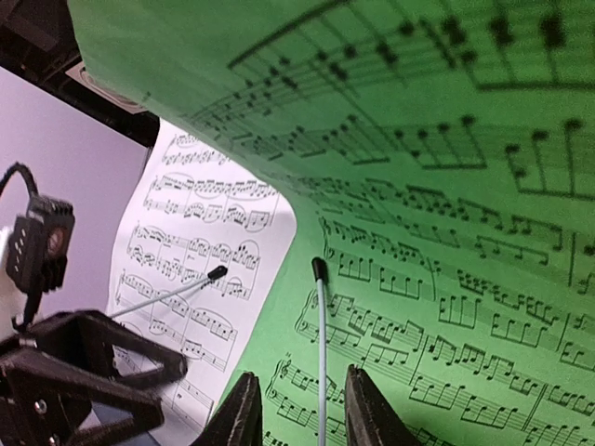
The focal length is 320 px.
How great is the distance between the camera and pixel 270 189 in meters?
0.197

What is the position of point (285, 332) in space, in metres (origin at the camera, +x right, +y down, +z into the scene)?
(-0.007, 0.058, 0.159)

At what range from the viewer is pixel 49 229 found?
135mm

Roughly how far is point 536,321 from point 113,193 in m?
0.928

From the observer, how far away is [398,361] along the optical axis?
12.6cm

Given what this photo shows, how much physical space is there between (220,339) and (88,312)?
97 millimetres

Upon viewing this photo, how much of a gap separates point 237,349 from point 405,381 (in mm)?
94

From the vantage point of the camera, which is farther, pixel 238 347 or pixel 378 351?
pixel 238 347

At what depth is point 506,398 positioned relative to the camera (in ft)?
0.314

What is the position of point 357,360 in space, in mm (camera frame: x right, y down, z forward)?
(27, 64, 136)

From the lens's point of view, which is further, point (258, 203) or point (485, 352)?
point (258, 203)

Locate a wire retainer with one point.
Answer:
(321,345)

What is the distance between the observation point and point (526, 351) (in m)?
0.098

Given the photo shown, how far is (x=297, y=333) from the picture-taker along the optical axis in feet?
0.511

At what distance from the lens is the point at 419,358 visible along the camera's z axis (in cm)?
12.1

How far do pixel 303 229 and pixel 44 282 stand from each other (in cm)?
15.3

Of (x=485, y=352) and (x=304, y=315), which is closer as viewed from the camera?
(x=485, y=352)

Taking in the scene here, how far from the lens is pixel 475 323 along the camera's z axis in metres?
0.110
